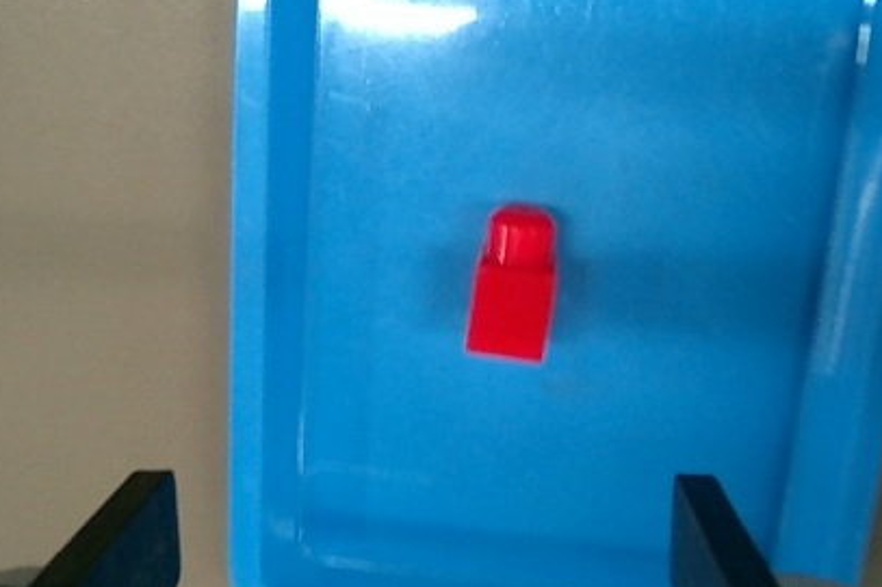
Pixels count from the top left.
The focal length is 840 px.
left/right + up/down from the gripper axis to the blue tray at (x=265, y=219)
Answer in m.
In the end effector's frame, pointing the fingers straight at the blue tray at (x=265, y=219) calls for a shift of 0.073 m to the left and 0.042 m up.

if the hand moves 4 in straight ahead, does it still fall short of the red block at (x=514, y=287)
Yes.

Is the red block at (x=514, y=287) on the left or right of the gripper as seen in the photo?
Measured against the claw, the red block at (x=514, y=287) lies right.

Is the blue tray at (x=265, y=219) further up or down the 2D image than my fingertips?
In the 2D image, the blue tray at (x=265, y=219) appears further up.

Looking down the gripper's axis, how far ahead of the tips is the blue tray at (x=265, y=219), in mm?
In the gripper's forward direction, the gap from the tips to the blue tray at (x=265, y=219) measures 169 mm.

